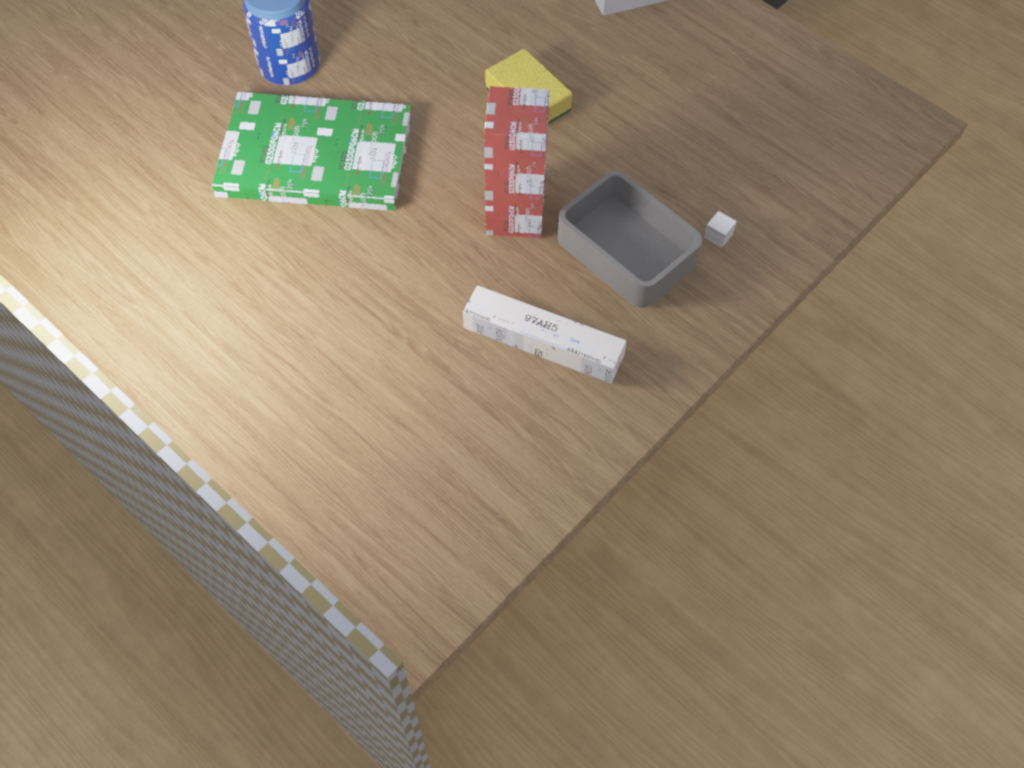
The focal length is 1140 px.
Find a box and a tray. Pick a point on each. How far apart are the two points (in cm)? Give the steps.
Box: at (515, 160), depth ≈ 137.4 cm
Tray: at (629, 239), depth ≈ 150.1 cm
Difference across the image ≈ 16.9 cm
Depth difference = 150.1 - 137.4 = 12.7 cm
Distance = sqrt(difference across the image^2 + depth difference^2) = sqrt(16.9^2 + 12.7^2) = 21.1 cm
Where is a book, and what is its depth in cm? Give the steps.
Position in the image: (313, 151)
Edge pixels: (223, 143), (403, 158)
Apparent size = sqrt((403 - 223)^2 + (158 - 143)^2) = 181 px
True size ≈ 24.6 cm
Depth = focal length * true size / apparent size = 1140 * 24.6 / 181 = 154.9 cm
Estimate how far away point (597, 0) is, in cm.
171.4
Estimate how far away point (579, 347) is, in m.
1.378
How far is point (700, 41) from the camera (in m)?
1.685
